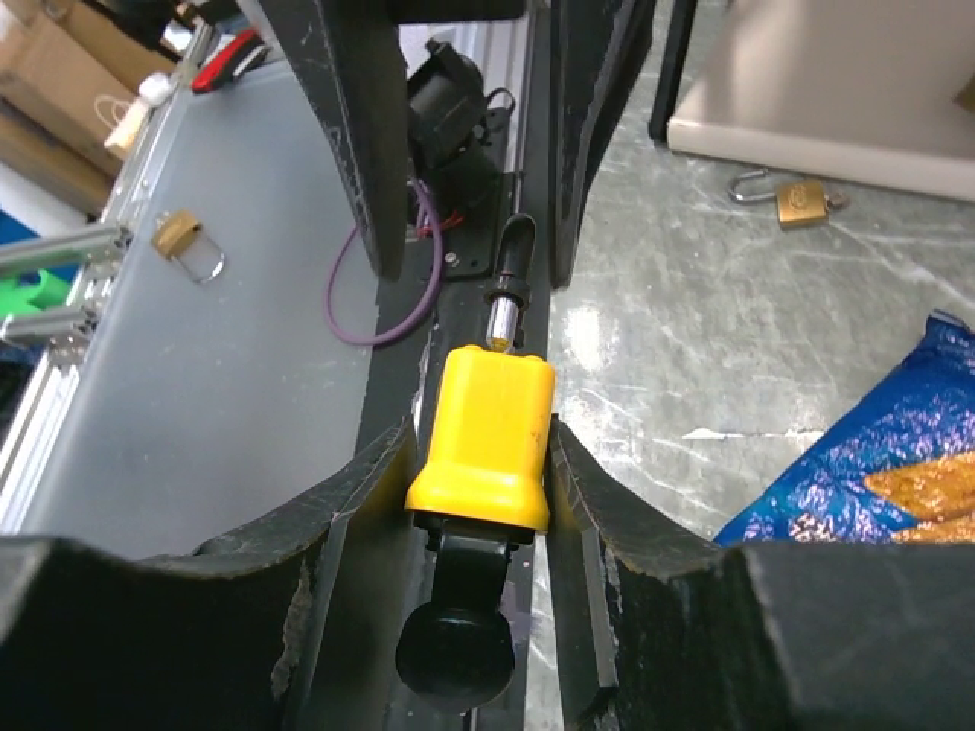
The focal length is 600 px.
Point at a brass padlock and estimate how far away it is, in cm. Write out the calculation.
Pixel: (795, 198)
Opposite edges: (729, 190), (836, 210)
Size in pixels = √((836 - 729)² + (210 - 190)²) = 109 px
Physical size ≈ 7.9 cm
Distance from the camera = focal length · physical size / size in pixels = 600 · 7.9 / 109 = 43.5 cm
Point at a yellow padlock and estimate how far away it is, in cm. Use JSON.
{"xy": [486, 421], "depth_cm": 11.6}
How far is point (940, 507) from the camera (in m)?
0.317
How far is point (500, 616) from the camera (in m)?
0.111
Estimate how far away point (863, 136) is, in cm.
43.3
